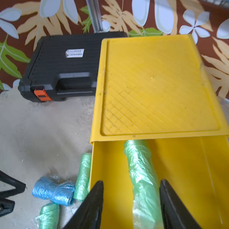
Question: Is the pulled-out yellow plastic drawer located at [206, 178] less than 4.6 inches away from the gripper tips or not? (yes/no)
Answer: no

